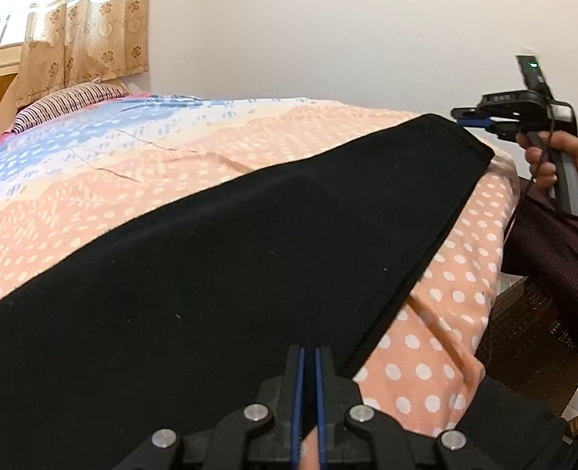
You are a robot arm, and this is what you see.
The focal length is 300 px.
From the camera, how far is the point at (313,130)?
Around 0.425 meters.
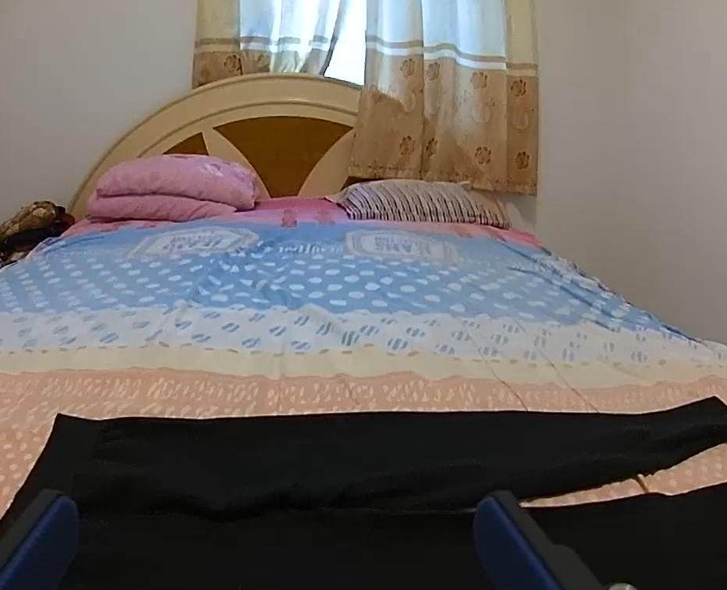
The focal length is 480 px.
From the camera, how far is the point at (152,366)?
Around 0.564 meters.
